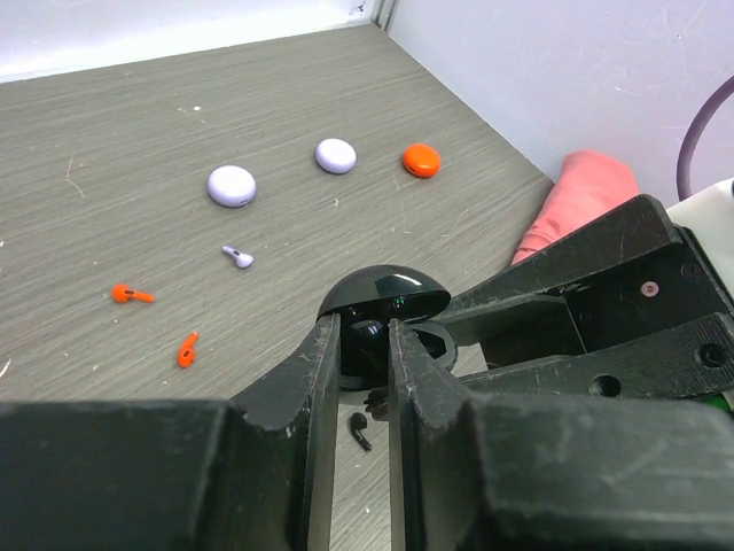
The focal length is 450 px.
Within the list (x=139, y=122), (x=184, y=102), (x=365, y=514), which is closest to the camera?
(x=365, y=514)

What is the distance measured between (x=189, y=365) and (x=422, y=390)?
0.328 m

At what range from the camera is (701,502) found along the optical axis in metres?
0.030

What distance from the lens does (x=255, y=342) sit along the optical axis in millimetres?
396

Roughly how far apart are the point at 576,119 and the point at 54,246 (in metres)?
0.662

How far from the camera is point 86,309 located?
1.220 ft

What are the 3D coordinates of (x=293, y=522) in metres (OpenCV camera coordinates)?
(-0.011, 0.038, 0.069)

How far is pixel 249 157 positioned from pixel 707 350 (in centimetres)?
47.9

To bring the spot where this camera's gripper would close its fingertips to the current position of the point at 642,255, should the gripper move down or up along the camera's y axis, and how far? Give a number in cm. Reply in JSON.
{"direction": "up", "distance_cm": 2.5}

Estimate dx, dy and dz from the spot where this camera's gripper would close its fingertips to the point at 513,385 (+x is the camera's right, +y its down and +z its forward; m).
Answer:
(0.053, 0.021, 0.007)

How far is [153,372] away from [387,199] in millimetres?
319

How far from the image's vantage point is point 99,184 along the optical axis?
17.48 inches

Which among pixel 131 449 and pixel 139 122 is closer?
pixel 131 449

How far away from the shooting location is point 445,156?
2.046 ft

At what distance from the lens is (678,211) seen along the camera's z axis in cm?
17.2

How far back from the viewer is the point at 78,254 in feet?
1.303

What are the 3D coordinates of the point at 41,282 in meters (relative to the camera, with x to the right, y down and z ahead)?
(-0.273, 0.005, 0.374)

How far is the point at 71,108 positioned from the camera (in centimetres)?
48.9

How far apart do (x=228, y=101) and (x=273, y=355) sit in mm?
349

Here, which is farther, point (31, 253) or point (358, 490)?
point (31, 253)

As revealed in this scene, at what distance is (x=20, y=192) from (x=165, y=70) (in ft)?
0.812

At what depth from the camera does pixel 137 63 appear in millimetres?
559

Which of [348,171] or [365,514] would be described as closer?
[365,514]

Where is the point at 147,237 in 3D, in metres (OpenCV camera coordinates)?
(-0.209, -0.038, 0.426)

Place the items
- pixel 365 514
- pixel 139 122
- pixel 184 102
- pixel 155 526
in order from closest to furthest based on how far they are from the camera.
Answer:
pixel 155 526, pixel 365 514, pixel 139 122, pixel 184 102

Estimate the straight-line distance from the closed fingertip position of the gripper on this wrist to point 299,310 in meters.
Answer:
0.285

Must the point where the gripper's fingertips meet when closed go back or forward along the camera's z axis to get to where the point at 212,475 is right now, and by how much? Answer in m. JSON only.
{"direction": "back", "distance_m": 0.112}
